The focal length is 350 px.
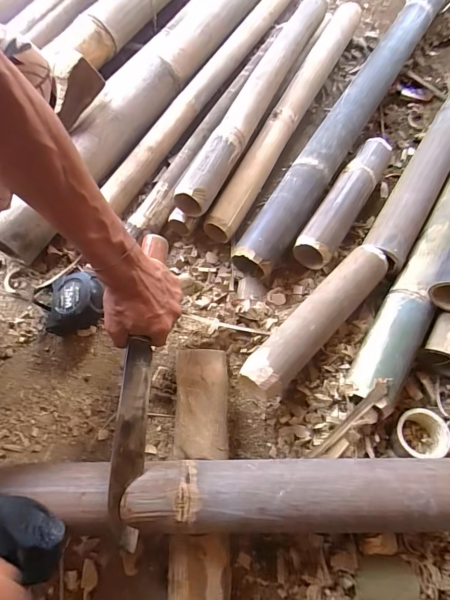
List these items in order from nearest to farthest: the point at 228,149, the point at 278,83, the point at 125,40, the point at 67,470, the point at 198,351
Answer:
1. the point at 67,470
2. the point at 198,351
3. the point at 228,149
4. the point at 278,83
5. the point at 125,40

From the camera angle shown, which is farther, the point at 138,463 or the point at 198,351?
the point at 198,351

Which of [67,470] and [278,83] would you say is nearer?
[67,470]

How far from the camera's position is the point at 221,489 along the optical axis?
368 mm

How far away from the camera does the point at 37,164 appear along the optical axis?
10.81 inches

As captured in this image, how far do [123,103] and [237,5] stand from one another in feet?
1.333

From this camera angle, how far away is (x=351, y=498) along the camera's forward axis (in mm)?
365

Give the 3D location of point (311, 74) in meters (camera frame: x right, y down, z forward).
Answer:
(0.174, -0.455, 0.703)

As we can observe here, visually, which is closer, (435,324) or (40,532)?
(40,532)

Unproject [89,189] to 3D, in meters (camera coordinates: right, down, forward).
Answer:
(-0.121, -0.099, 0.311)

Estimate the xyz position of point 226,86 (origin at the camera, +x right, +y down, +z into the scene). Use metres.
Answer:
(0.002, -0.428, 0.699)

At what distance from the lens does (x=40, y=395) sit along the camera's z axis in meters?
0.489

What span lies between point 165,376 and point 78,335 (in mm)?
148

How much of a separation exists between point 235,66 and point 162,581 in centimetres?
89.4

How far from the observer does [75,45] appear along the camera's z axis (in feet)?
2.193

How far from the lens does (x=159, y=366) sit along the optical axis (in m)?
0.506

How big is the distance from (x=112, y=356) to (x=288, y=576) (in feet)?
1.187

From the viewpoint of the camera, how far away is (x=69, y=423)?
1.564 feet

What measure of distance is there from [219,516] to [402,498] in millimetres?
193

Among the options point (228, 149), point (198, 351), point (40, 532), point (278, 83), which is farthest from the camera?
point (278, 83)

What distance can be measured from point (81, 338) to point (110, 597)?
12.71 inches

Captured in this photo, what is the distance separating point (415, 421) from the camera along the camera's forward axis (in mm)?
492

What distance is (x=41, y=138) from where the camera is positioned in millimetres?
266
